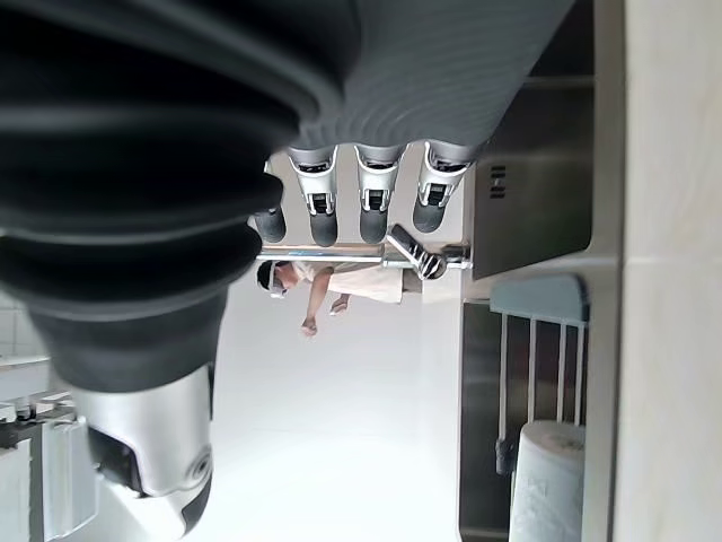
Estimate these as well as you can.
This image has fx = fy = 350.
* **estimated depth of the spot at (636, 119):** 7 in.
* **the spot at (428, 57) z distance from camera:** 3 in.
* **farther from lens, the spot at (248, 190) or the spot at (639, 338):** The spot at (639, 338).
